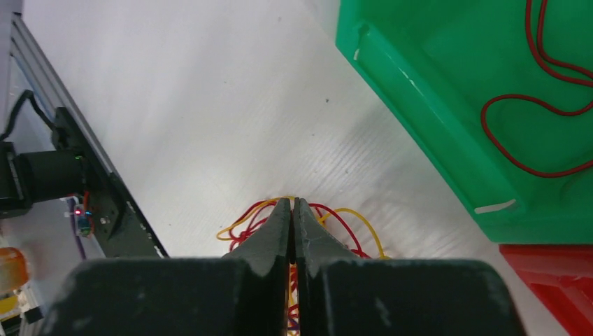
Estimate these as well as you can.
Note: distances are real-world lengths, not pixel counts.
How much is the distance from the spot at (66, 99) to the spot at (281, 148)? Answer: 38.6 cm.
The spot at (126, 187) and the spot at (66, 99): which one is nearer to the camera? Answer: The spot at (126, 187).
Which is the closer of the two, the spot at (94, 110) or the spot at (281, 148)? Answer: The spot at (281, 148).
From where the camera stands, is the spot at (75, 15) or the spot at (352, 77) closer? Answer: The spot at (352, 77).
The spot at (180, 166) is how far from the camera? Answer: 29.8 cm.
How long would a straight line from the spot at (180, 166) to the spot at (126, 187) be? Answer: 11.6 cm.
